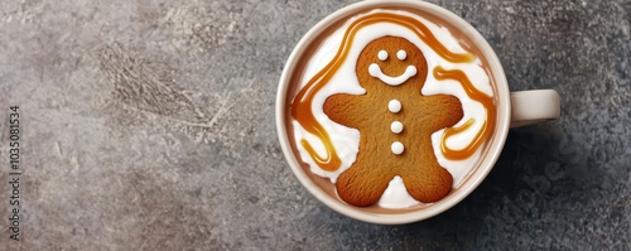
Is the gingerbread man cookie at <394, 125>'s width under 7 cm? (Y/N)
Y.
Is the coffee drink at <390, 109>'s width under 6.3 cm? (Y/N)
N.
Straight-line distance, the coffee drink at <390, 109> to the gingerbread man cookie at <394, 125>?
Estimated: 0.7 cm.
